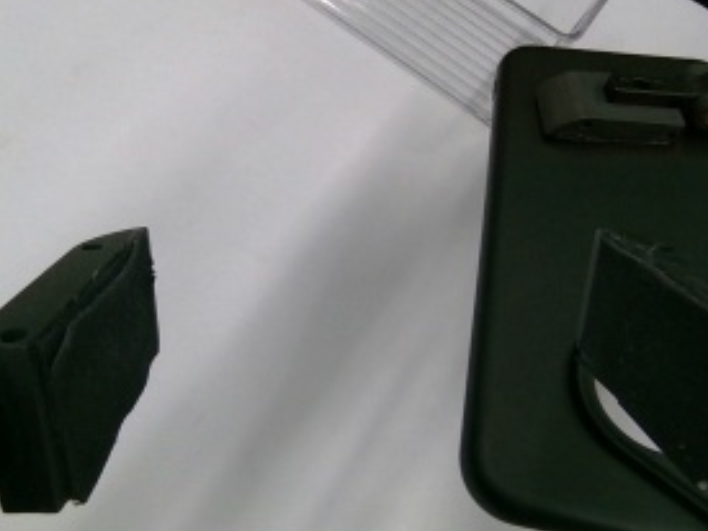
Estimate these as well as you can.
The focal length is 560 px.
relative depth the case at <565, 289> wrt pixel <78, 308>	7.3 cm
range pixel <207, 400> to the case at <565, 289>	15.3 cm
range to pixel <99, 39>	29.6 cm
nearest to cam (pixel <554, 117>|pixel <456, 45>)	pixel <554, 117>
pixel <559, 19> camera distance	39.4 cm
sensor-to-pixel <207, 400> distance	23.3 cm
